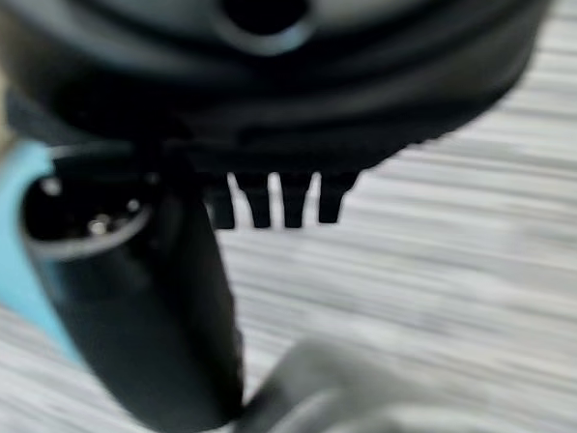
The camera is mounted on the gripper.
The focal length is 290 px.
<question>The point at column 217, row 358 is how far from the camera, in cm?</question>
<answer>8.4 cm</answer>
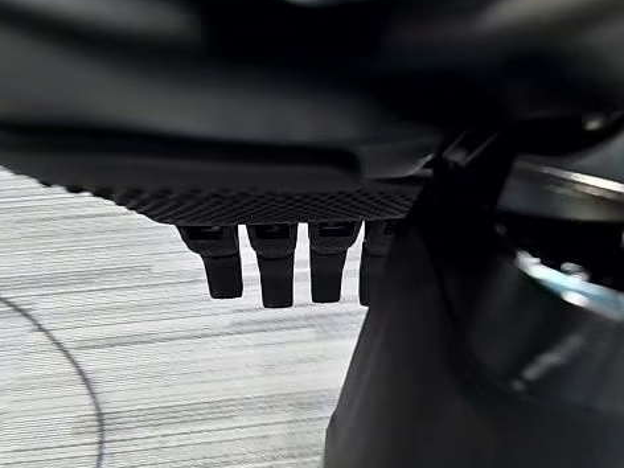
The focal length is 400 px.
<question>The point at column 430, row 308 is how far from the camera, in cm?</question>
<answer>6.1 cm</answer>
